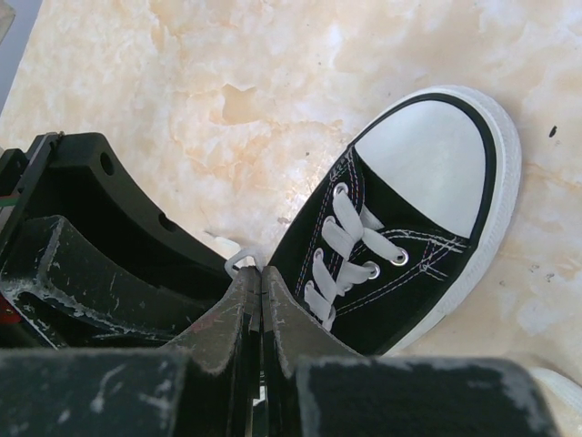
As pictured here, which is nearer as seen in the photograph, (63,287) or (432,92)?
(63,287)

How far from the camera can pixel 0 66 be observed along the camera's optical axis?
0.472m

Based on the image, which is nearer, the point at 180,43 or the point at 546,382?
the point at 546,382

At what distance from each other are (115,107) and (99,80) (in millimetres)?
41

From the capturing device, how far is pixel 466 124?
0.169m

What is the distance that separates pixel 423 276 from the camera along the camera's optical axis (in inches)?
7.19

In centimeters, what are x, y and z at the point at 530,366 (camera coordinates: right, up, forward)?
(11.1, -6.9, 18.6)

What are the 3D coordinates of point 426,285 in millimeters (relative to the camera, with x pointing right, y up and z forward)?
(62, -31, 183)

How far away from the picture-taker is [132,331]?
0.365 feet

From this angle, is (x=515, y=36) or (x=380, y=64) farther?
(x=380, y=64)

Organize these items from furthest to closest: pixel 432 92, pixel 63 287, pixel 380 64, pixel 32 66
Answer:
pixel 32 66, pixel 380 64, pixel 432 92, pixel 63 287

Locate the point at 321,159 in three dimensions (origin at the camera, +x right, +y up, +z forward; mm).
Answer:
(18, 36, 245)

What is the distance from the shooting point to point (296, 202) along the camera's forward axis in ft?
0.828

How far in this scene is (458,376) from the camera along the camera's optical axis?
33mm

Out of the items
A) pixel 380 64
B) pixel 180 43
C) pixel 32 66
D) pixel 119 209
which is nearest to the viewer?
pixel 119 209

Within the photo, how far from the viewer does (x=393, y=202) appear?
0.601ft

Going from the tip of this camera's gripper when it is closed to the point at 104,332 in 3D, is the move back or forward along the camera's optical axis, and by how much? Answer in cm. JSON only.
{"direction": "back", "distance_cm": 4.2}

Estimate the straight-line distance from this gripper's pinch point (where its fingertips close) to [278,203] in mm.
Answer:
115

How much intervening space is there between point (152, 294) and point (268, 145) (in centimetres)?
16.2

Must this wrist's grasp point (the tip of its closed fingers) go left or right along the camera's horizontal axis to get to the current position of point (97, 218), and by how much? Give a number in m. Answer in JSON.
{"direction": "left", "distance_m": 0.051}

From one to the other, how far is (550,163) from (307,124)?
13.2cm

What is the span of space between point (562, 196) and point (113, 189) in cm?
19.1

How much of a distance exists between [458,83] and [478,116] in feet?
0.166

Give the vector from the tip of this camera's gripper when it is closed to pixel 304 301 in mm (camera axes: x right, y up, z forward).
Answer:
(18, -20, 49)

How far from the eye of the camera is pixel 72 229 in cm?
10.1

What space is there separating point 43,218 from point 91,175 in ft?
0.069

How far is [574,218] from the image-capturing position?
0.181 meters
